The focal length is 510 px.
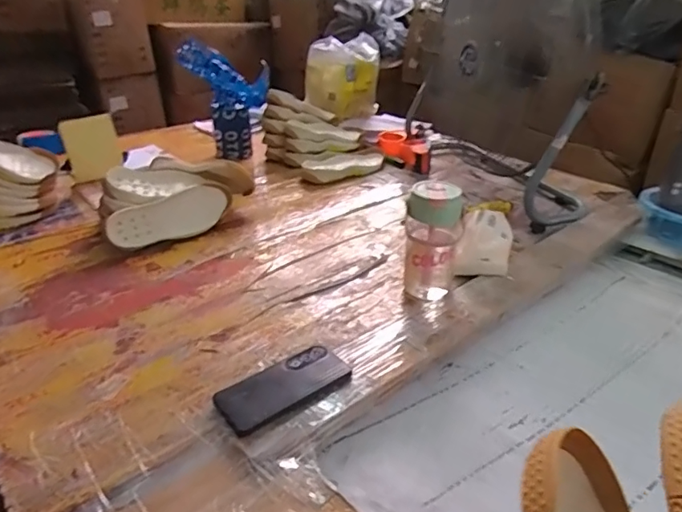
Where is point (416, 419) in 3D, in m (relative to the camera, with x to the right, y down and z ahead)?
(0.100, 0.219, 0.682)

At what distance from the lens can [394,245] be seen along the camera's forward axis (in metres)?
1.020

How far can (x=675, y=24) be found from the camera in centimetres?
176.3

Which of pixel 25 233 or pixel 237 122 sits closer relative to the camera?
pixel 25 233

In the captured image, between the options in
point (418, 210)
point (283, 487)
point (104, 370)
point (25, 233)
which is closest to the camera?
point (283, 487)

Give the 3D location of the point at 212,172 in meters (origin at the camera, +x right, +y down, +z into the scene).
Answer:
(-0.292, -0.190, 1.155)

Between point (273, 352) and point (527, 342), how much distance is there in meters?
0.405

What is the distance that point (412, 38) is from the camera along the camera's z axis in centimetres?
270.6

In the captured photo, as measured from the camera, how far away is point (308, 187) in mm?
1280

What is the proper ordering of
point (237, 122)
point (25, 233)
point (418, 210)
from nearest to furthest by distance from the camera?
1. point (418, 210)
2. point (25, 233)
3. point (237, 122)

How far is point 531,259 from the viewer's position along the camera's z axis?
0.957 m

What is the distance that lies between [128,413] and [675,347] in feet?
2.637

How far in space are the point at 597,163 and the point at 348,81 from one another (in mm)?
916

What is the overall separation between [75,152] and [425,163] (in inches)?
34.56

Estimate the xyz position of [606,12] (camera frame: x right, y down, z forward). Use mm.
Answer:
(1048, -962, 2014)

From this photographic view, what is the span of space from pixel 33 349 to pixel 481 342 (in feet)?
2.213

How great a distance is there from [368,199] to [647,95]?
53.38 inches

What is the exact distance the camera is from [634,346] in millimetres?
802

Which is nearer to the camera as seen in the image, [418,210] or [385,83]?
[418,210]

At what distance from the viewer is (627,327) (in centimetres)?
84.5

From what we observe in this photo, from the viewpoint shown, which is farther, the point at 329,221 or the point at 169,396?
the point at 329,221

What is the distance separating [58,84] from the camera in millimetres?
2438

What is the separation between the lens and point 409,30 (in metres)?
2.691
